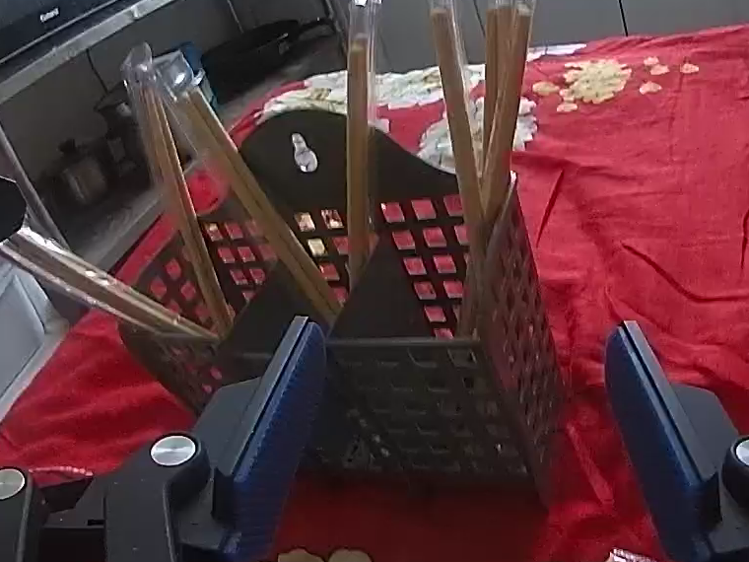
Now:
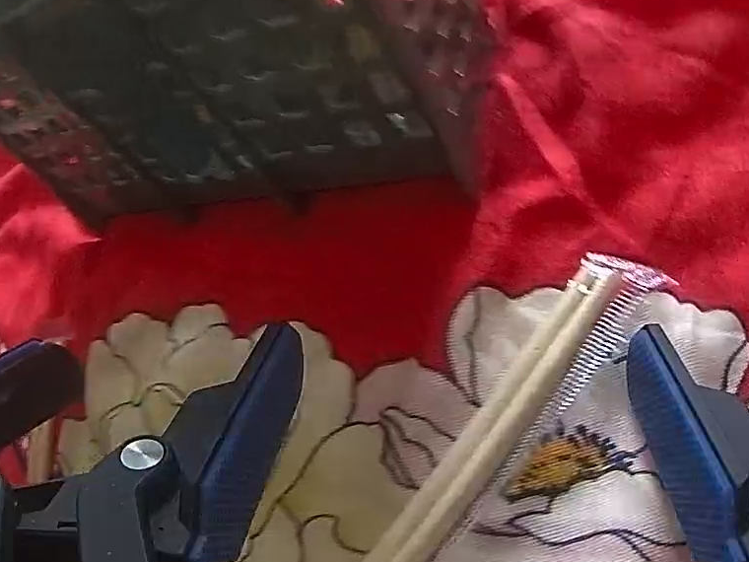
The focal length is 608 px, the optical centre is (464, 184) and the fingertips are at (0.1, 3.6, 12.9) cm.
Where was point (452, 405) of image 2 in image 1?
out of view
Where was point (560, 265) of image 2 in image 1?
[597, 555]
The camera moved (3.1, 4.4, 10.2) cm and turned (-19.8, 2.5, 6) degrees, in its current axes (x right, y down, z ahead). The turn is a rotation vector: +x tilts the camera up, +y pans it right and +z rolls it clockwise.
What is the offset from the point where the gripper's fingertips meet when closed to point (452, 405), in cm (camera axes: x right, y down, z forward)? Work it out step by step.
Same point in image 1: out of view, so can't triangulate
Estimated depth ≈ 12.5 cm
Right of the camera ≈ -0.3 cm
Down from the camera ≈ 4.8 cm
From the fingertips = (right, down, depth) - fingertips = (-0.3, 4.8, 12.5) - (0.1, 3.6, 12.9) = (-0.4, 1.2, -0.4) cm
If I closed now, would that point be between the fingertips? yes
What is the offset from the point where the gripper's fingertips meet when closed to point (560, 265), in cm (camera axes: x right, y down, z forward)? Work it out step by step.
Same point in image 1: (597, 555)
Lens distortion: too large to triangulate
Estimated depth ≈ 13.7 cm
Right of the camera = (x - centre x) × depth / focal length = (560 - 464) × 13.7 / 608 = 2.2 cm
Down from the camera = (y - centre y) × depth / focal length = (265 - 184) × 13.7 / 608 = 1.8 cm
From the fingertips = (right, down, depth) - fingertips = (2.2, 1.8, 13.7) - (0.1, 3.6, 12.9) = (2.1, -1.8, 0.8) cm
If I closed now, would that point be between the fingertips? maybe
